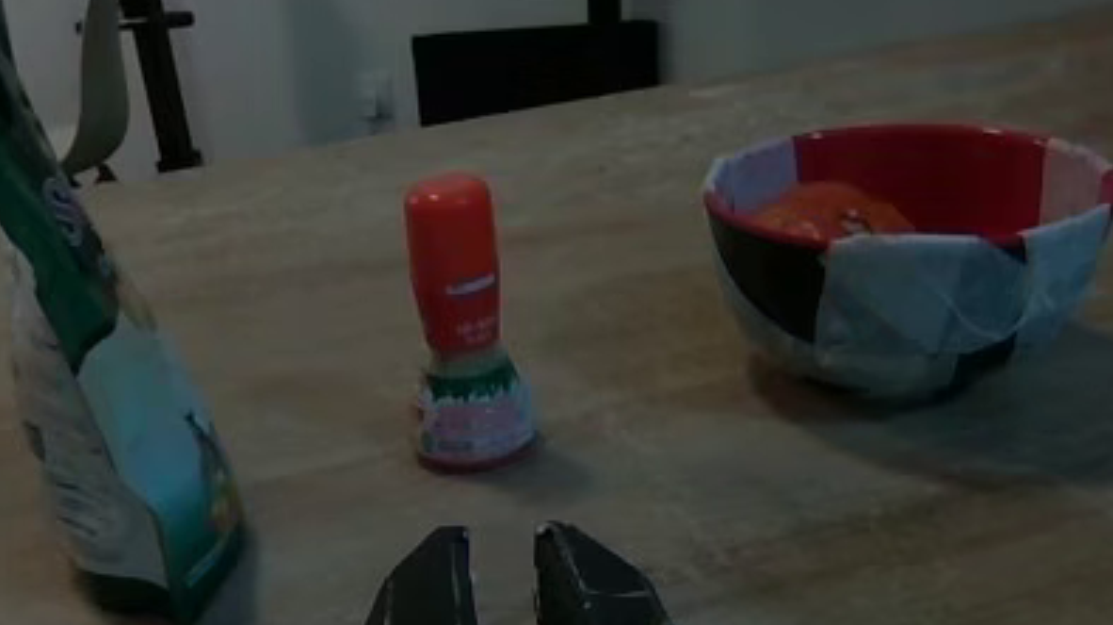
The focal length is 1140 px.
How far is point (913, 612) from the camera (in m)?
0.280
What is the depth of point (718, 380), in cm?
40.0
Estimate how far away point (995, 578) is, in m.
0.288
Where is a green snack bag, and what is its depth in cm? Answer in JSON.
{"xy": [120, 428], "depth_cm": 27.0}
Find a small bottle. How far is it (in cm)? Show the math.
Position in the image: (470, 408)
Edge pixels: (463, 176), (477, 467)
Size in the image = √((477 - 463)² + (467 - 176)²) = 291 px
True size ≈ 9.0 cm
Distance = focal length · true size / size in the image = 1140 · 9.0 / 291 = 35.3 cm
